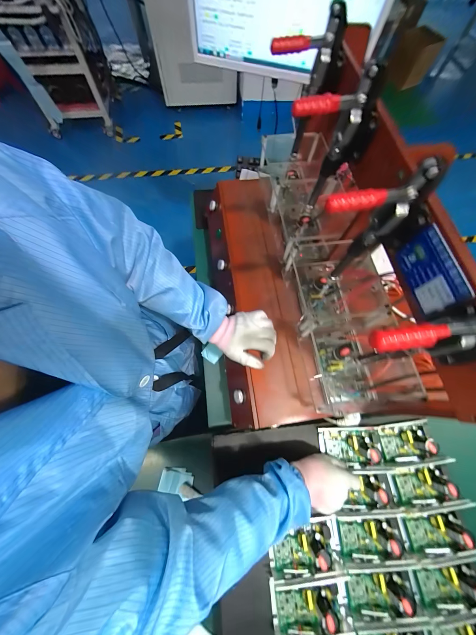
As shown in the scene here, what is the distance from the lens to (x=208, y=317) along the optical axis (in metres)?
0.427

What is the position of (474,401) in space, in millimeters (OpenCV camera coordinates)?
(246, 87, 231)

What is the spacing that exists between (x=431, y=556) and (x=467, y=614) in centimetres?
7.8

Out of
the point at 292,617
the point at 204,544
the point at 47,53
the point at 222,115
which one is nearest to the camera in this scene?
the point at 204,544

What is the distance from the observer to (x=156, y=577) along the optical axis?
0.228 m

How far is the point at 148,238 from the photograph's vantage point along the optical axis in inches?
13.73

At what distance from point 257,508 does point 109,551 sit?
19.6 cm

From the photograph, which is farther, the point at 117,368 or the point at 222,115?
the point at 222,115

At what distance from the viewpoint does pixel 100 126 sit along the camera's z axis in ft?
6.731

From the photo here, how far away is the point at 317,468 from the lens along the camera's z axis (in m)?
0.396

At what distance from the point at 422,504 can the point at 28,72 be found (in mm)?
2960

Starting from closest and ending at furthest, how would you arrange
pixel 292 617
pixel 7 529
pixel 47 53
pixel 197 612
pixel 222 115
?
pixel 7 529 < pixel 197 612 < pixel 292 617 < pixel 47 53 < pixel 222 115

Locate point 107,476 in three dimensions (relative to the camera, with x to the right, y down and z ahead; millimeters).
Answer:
(-148, 181, 254)

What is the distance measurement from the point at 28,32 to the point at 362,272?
2.587 meters

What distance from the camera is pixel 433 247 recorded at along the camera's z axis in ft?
0.810

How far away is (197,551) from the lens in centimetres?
26.3

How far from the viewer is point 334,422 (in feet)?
1.662

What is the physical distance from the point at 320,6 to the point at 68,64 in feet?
6.862

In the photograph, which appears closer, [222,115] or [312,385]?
[312,385]

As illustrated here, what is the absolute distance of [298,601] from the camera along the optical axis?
39.7 centimetres

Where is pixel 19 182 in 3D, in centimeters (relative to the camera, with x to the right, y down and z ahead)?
(-18.6, -11.5, 19.0)

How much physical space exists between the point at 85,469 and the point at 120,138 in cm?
280.2

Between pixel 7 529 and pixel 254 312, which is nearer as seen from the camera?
pixel 7 529
